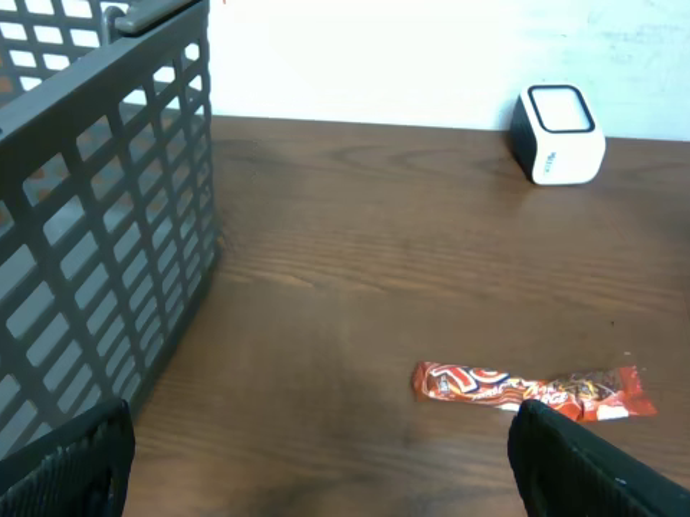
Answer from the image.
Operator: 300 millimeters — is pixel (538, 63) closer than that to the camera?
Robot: no
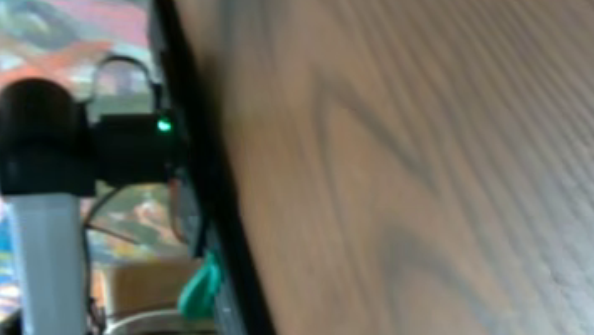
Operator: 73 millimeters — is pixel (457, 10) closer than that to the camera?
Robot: no
